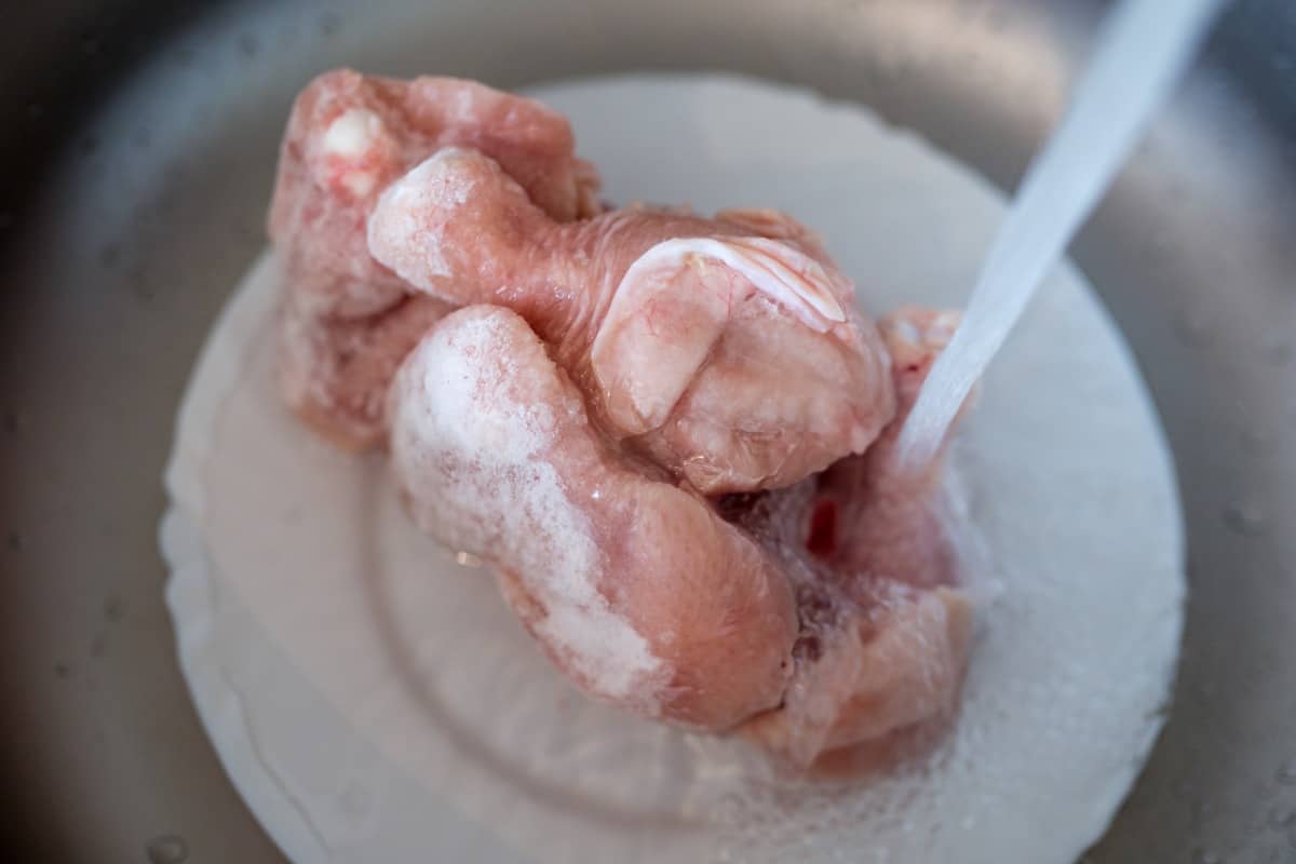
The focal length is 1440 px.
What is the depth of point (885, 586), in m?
0.32
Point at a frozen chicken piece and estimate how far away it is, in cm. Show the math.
Pixel: (660, 319)
Edges: (383, 194), (889, 420)
Span in pixels = √((889 − 383)² + (420 − 194)²) = 554 px
True span ≈ 11.3 cm
Depth = focal length × true span / span in pixels = 1440 × 11.3 / 554 = 29.4 cm
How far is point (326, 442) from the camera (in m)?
0.37
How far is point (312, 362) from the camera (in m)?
0.35
